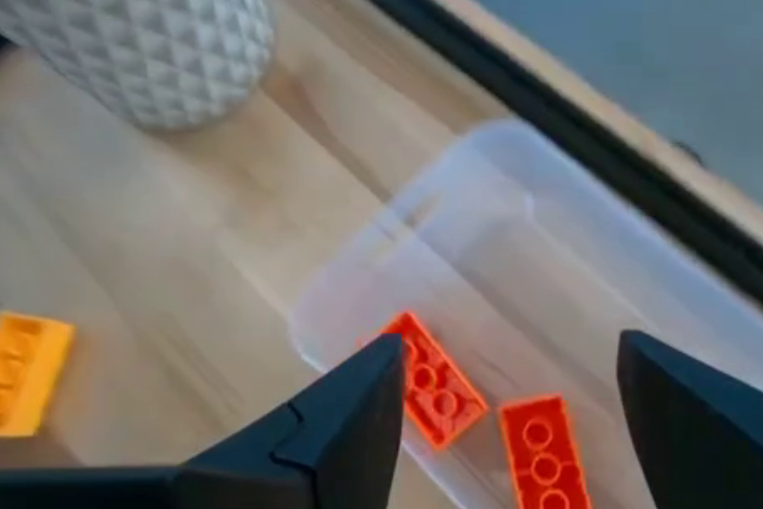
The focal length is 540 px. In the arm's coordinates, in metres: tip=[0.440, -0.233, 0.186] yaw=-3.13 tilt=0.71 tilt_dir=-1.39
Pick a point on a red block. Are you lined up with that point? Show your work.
Red block: pixel (445, 407)
Spot straight below the gripper: (534, 410)
Offset right in the image ≈ -0.044 m
Offset up in the image ≈ 0.003 m
Image right, in the arm's axes = (cos(yaw), sin(yaw)) = (cos(-3.13), sin(-3.13)) = (-1.000, -0.012)
Image up, in the arm's axes = (-sin(yaw), cos(yaw)) = (0.012, -1.000)
Move = offset right * image right + offset up * image up = -0.044 * (-1.000, -0.012) + 0.003 * (0.012, -1.000) = (0.044, -0.002) m
Goal = tip + move = (0.440, -0.233) + (0.044, -0.002) = (0.484, -0.235) m
Length of the move = sqrt(0.044^2 + (-0.002)^2) = 0.044 m
Lined up (within 0.02 m)? 0.044 >= 0.02, so no
